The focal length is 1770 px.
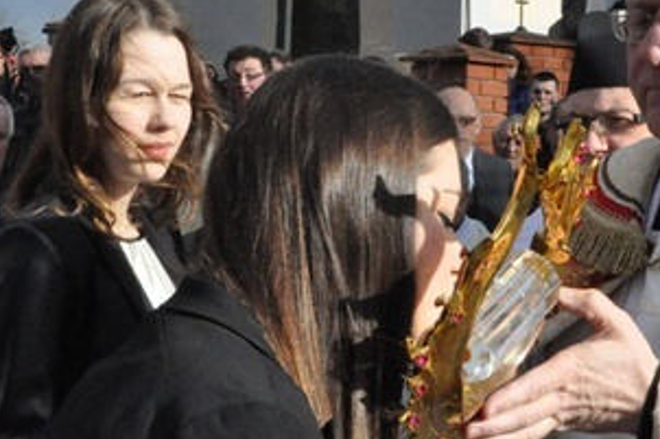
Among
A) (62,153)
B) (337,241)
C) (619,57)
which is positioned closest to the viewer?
(337,241)

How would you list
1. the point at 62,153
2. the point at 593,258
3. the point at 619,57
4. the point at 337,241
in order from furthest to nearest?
the point at 619,57 → the point at 62,153 → the point at 593,258 → the point at 337,241

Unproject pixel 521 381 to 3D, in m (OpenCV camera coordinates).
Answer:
(0.27, 0.22, 2.47)

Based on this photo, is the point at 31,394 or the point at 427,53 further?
the point at 427,53

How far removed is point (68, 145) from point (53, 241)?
339 millimetres

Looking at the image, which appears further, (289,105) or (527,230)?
(527,230)

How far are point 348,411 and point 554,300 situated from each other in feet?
1.39

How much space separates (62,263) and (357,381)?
1664 millimetres

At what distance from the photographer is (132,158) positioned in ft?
12.6

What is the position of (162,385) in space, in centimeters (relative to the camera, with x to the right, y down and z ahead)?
(-17, 17, 181)

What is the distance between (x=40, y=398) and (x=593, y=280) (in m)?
1.11

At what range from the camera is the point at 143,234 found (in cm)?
389

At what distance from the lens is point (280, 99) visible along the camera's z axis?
2.02m

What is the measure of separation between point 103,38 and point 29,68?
7.04 m

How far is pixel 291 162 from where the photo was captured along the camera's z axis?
6.46ft

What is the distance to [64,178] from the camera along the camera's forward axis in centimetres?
384

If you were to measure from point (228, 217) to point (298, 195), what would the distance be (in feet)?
0.29

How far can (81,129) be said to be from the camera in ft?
12.7

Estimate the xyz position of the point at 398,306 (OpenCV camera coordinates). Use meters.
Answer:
(0.08, 0.10, 2.04)

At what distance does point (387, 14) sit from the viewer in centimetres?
4402

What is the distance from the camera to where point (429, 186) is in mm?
2045

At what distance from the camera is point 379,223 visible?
6.46 ft

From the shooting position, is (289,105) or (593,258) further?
(593,258)
